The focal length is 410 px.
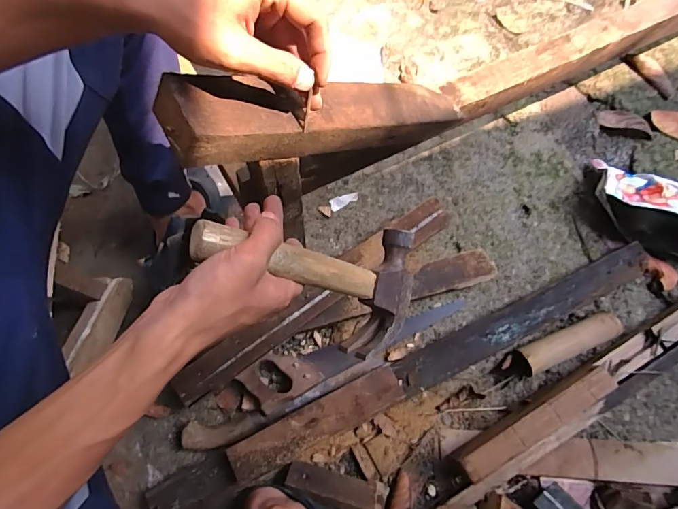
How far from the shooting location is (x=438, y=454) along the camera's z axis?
0.699 meters

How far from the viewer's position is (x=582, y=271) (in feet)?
2.483

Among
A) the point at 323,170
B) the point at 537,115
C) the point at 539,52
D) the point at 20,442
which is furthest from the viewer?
the point at 537,115

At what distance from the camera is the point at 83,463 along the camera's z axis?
23.2cm

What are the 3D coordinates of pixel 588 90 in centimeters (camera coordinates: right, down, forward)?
(55.3, -36.7, 96.0)

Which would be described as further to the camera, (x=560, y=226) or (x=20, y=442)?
(x=560, y=226)

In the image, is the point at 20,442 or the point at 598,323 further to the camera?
the point at 598,323

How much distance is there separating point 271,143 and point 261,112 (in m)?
0.025

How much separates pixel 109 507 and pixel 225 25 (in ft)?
1.128

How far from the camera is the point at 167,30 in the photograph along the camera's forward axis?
25.5 cm

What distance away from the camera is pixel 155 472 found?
65.7 cm

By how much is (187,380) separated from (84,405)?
0.424 m

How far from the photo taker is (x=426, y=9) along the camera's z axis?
0.993 metres

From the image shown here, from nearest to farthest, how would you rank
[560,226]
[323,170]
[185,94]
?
[185,94]
[323,170]
[560,226]

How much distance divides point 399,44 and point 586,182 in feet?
1.652

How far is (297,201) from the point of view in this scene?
18.08 inches

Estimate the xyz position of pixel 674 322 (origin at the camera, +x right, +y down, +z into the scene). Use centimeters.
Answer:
(55.9, 11.4, 73.1)

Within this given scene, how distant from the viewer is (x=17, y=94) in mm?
370

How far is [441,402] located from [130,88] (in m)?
0.676

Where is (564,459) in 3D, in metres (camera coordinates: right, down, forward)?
(0.360, 0.331, 0.692)

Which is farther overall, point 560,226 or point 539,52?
point 560,226

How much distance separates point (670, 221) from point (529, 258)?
29.6 centimetres

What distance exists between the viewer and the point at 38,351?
36.1 centimetres
